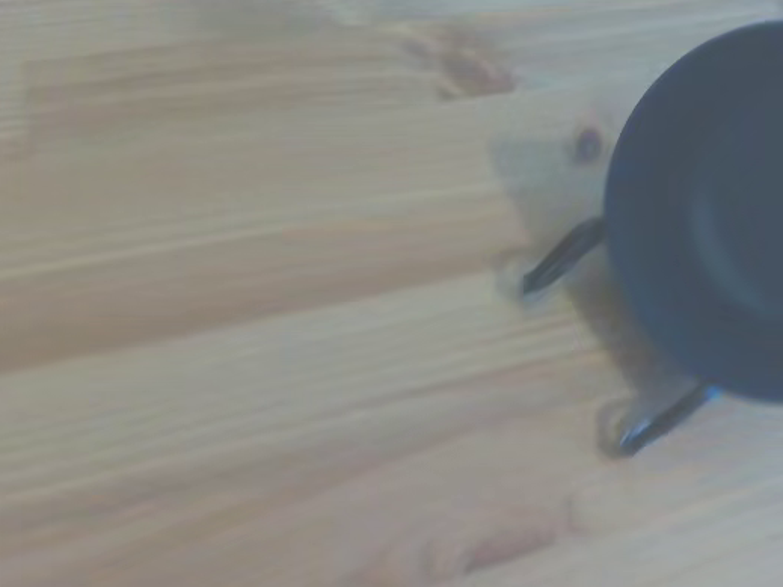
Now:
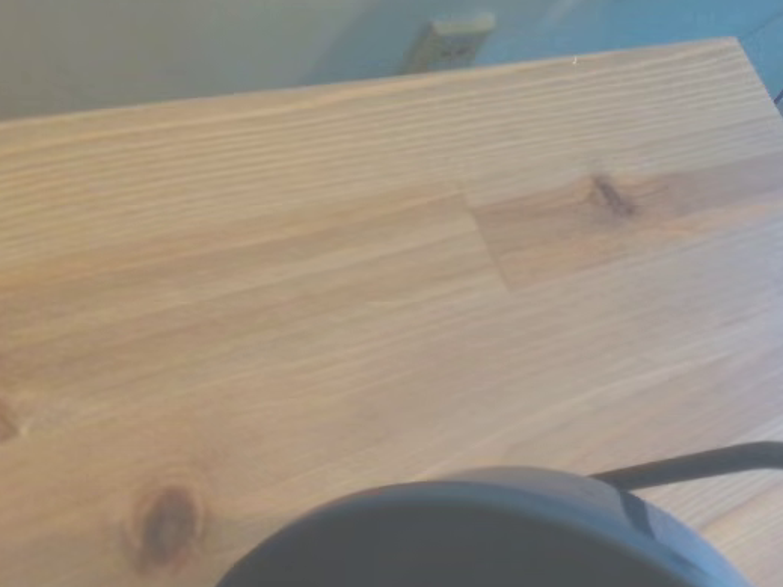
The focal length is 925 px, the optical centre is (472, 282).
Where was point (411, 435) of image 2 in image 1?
hidden
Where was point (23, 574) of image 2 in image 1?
[519, 153]
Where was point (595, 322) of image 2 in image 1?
out of view
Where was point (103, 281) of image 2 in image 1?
[555, 19]
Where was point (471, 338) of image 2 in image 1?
hidden
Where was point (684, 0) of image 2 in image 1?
out of view
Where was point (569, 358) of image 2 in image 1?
out of view
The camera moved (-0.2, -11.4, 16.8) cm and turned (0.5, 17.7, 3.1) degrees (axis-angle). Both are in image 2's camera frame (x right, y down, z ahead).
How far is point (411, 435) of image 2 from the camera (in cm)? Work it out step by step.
In image 1: hidden, so can't triangulate
Depth ≈ 26.5 cm
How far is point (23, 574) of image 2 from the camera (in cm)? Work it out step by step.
In image 1: (519, 153)
Lens distortion: small
Corrected for the turn = (519, 153) rotated by (-0.5, -17.7, -3.1) degrees = (221, 163)
Parallax in y = 163 - 574 = -411 px
Pixels from centre = 163 - 282 = -119 px
Depth = (focal length * move down - pixels from centre * move ahead) / parallax = (925 * (-11.4) - (-119) * 16.8) / (-411) = (-10545 - (-1999.2)) / (-411) = -8545.8 / (-411) = 20.8 cm
